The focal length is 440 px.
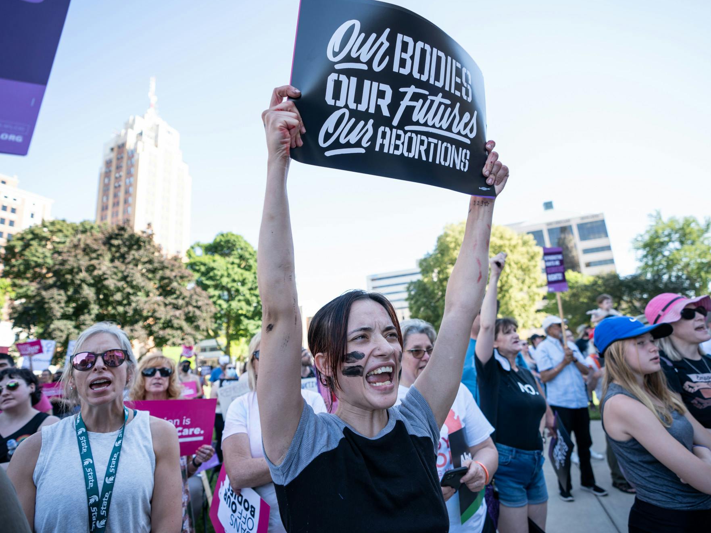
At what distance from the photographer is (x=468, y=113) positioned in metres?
2.38

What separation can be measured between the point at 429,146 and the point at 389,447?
55.6 inches

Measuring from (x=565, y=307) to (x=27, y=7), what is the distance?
162 feet

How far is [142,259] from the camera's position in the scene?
30968mm

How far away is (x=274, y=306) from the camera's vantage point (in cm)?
146

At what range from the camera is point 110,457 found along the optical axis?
2.31 meters

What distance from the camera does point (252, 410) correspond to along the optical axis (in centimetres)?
312

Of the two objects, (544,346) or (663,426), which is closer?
(663,426)

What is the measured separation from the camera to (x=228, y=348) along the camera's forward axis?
4245 centimetres

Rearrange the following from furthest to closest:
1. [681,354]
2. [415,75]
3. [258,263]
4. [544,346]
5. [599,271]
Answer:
1. [599,271]
2. [544,346]
3. [681,354]
4. [415,75]
5. [258,263]

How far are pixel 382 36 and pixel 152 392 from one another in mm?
4238

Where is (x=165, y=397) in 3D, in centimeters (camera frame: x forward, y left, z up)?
(473, 206, -141)

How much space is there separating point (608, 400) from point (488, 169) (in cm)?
168

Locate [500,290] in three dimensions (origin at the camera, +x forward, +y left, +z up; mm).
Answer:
(31904, -10624, -1745)

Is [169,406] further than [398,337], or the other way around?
[169,406]

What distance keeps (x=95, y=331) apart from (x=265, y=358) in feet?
6.02

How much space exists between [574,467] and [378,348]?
7.17 meters

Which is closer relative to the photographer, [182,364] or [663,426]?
[663,426]

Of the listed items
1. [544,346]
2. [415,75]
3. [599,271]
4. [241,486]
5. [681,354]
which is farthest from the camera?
[599,271]

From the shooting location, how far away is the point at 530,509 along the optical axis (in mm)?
3484

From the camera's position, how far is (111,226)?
108 feet

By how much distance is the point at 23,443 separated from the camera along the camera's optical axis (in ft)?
7.26

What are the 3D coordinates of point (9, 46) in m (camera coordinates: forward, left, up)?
(2.91, 2.30, 1.46)
